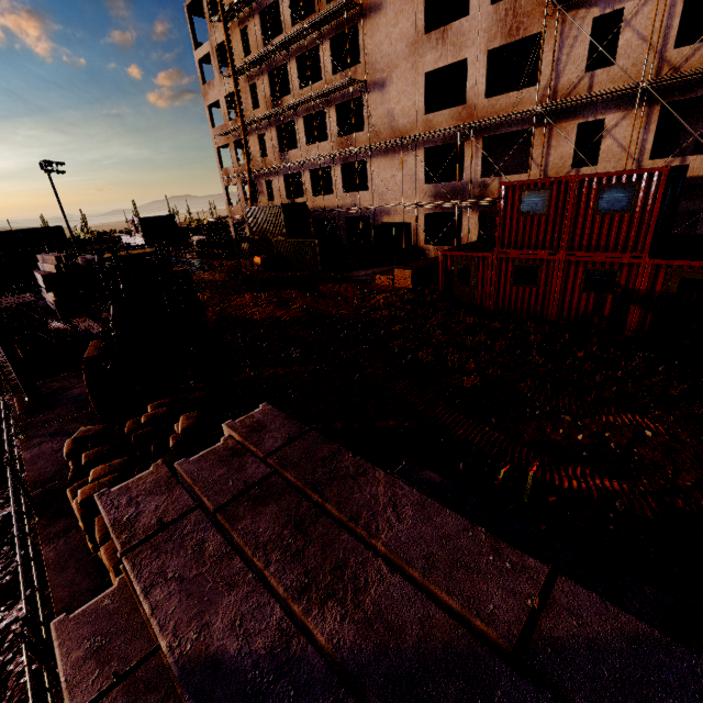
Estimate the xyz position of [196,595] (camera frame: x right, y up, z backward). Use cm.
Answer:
(-96, -152, -218)

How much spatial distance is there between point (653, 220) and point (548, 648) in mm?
13202

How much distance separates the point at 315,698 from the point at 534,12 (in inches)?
996

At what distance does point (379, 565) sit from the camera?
2.26 metres

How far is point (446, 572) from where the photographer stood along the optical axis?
7.14 feet

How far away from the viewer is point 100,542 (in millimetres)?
4883

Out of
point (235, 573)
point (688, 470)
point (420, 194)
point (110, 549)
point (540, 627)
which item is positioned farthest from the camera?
point (420, 194)

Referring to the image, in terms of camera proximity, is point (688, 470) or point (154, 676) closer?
point (154, 676)

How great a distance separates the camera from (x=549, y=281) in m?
13.3

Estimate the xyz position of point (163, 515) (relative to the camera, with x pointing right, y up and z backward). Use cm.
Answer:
(-149, -130, -279)

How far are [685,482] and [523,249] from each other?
9625mm

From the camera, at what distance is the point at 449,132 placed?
852 inches

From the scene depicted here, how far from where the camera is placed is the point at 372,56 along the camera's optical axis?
922 inches

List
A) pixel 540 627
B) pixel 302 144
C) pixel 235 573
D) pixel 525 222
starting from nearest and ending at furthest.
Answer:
1. pixel 540 627
2. pixel 235 573
3. pixel 525 222
4. pixel 302 144

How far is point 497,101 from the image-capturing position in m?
19.3

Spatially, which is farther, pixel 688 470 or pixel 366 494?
pixel 688 470

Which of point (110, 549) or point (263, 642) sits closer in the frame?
point (263, 642)

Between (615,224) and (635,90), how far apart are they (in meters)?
8.93

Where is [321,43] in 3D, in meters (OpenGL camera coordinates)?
(-2.22, 22.64, -25.83)

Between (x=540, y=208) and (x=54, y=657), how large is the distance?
52.3 ft

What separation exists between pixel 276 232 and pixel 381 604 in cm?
2979

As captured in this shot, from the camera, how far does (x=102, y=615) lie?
2.86m

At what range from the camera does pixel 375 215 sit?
2778 centimetres
